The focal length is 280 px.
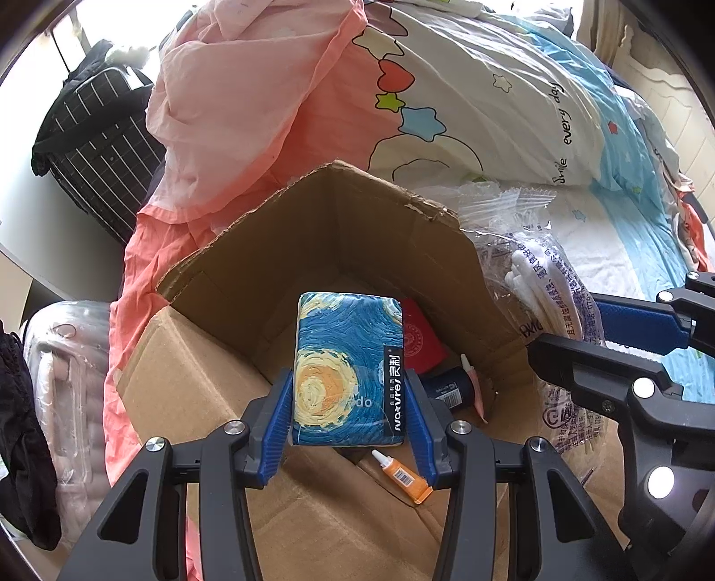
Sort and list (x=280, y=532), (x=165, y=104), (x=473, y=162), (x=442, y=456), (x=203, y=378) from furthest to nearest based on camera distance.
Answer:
(x=473, y=162)
(x=165, y=104)
(x=203, y=378)
(x=280, y=532)
(x=442, y=456)

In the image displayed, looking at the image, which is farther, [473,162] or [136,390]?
[473,162]

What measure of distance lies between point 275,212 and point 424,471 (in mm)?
181

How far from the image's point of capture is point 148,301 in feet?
0.947

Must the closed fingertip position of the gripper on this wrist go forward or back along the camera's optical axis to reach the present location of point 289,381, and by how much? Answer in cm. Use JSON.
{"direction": "back", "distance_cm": 2.4}

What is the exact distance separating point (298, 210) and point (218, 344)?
123 millimetres

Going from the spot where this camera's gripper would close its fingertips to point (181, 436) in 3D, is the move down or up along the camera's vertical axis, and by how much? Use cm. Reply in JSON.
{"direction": "down", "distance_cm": 3.6}

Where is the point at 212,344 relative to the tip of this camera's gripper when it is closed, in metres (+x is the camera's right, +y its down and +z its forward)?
(-0.097, -0.007, 0.050)

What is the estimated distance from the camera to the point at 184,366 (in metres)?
0.127

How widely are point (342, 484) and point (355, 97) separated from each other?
14.47 inches

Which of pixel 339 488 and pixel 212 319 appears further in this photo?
pixel 212 319

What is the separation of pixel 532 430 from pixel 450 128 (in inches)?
14.13

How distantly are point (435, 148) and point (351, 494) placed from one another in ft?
1.312

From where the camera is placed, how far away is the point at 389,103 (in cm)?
26.4

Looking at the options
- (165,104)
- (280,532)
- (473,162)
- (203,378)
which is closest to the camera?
(280,532)

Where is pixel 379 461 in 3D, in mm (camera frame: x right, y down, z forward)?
(30, 145, 226)

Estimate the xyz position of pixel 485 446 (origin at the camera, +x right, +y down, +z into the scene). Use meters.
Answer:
(0.040, 0.041, 0.065)

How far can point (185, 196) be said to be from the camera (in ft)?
0.861

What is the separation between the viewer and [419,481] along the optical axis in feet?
0.699

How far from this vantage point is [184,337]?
139mm

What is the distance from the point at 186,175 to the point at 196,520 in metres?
0.308

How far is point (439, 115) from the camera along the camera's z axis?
0.278m

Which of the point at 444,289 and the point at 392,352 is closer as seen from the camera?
the point at 392,352

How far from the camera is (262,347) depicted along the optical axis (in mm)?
280

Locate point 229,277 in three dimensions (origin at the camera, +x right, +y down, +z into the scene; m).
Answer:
(-0.086, -0.021, 0.187)

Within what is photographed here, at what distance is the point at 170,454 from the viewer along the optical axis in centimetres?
6.2

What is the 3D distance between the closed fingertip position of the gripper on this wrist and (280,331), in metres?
0.173
